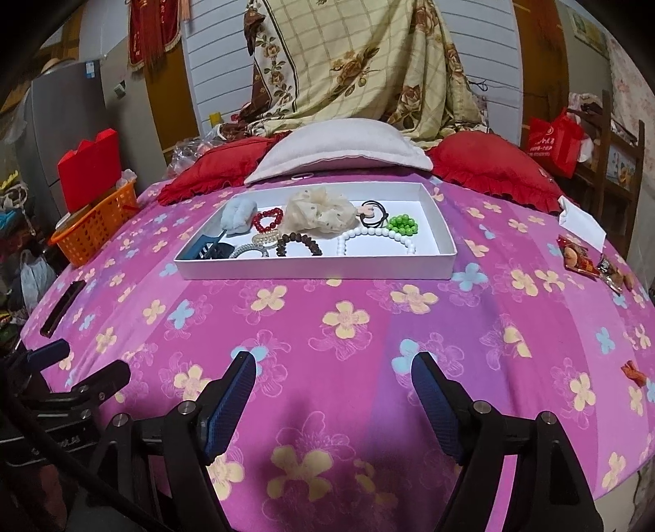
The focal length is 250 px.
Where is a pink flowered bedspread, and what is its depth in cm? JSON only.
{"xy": [328, 327], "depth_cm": 22.1}
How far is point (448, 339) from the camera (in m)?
0.20
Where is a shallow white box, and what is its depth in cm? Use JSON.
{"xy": [315, 268], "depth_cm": 26.1}
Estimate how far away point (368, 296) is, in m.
0.24
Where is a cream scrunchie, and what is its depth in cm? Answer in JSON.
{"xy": [319, 213], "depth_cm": 31.4}
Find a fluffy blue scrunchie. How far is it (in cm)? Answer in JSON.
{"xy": [236, 217], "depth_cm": 35.1}
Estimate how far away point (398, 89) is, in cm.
75.9
